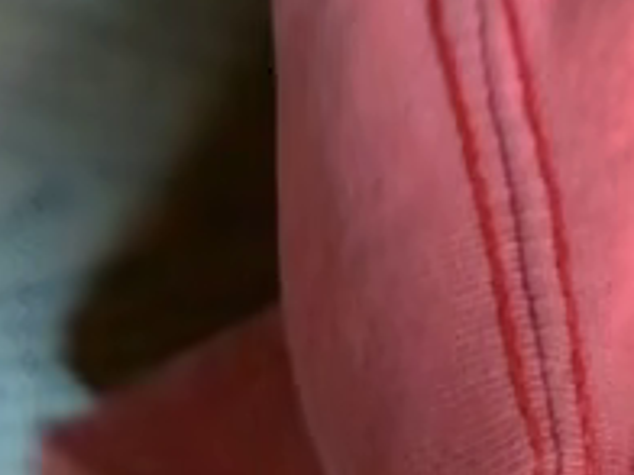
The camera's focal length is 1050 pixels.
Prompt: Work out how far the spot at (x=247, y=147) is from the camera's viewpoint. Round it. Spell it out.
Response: twenty-one centimetres

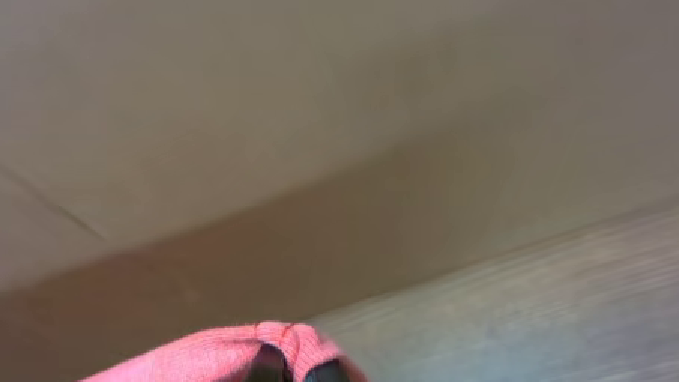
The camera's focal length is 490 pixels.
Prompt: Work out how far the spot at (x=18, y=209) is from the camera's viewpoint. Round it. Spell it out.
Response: thirty-four centimetres

